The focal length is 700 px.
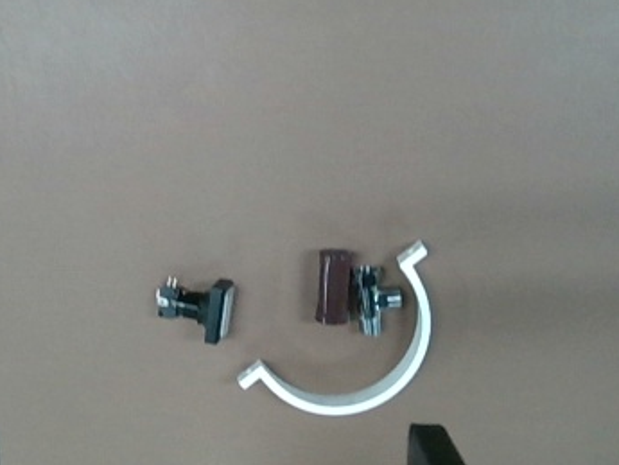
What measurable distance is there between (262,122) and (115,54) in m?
0.14

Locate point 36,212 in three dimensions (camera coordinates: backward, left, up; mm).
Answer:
(-590, 239, 17)

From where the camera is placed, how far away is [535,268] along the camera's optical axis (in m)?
0.62

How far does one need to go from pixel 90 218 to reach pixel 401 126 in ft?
0.91

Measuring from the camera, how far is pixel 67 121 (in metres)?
0.58

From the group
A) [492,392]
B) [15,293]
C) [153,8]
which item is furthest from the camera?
[492,392]

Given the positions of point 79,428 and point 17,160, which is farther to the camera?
point 79,428

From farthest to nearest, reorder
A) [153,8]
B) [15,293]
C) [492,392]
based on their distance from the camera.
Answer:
[492,392]
[15,293]
[153,8]

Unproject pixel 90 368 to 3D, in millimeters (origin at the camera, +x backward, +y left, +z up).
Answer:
(-619, 198, -123)

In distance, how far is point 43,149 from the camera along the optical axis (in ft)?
1.90

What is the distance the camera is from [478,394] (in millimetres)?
642

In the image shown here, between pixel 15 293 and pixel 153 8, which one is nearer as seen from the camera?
pixel 153 8

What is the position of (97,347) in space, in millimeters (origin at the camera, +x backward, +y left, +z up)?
(-616, 191, -103)

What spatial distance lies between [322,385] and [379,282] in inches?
4.27

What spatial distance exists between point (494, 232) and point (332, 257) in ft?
0.47

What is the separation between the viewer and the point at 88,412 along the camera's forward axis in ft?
2.06

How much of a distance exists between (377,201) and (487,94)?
0.418 feet

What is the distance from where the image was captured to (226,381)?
2.061 feet

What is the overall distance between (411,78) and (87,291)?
33.6 centimetres

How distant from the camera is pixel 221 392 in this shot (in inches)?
24.80

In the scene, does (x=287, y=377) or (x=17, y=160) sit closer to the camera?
(x=17, y=160)

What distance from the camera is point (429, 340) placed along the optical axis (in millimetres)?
630

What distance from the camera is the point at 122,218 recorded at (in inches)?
23.41
